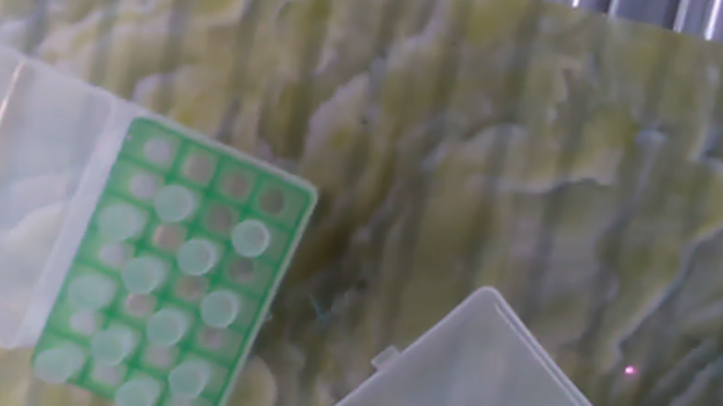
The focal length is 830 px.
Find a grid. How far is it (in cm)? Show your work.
Location: (243, 190)
Endpoints: (119, 405), (228, 150)
Apparent size = √((228 - 119)² + (405 - 150)²) = 277 px
Actual size ≈ 12.1 cm
Distance from the camera = focal length × actual size / apparent size = 830 × 12.1 / 277 = 36.3 cm
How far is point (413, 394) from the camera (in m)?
0.502
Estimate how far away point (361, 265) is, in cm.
49.7
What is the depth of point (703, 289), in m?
0.497
